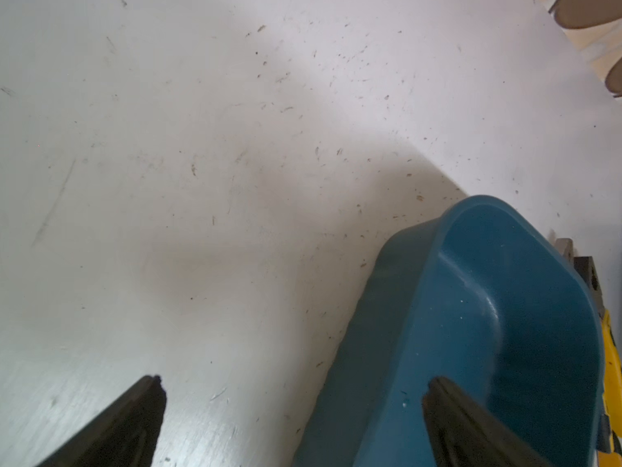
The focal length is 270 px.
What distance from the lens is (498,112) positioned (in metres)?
0.290

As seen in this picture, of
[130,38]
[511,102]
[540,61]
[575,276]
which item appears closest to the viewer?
[130,38]

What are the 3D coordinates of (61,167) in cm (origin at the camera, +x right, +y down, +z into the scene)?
(-12.8, -3.2, 13.3)

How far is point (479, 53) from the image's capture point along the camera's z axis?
289 mm

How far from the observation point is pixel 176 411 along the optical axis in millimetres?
142

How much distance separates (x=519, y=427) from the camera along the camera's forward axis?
0.211m

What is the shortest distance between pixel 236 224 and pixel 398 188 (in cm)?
13.1

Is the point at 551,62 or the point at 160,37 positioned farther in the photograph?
the point at 551,62

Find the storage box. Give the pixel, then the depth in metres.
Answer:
(520, 331), 0.237 metres

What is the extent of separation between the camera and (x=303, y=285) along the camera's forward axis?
18.0 centimetres

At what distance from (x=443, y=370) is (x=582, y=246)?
241mm

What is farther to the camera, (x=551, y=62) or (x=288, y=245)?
(x=551, y=62)

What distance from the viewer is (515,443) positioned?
0.220 feet

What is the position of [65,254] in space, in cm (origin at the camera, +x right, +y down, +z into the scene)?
(-12.3, 1.0, 12.9)

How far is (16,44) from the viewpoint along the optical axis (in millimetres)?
131

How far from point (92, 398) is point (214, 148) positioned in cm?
13.9

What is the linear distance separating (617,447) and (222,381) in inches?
15.64

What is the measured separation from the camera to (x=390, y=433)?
0.630 feet
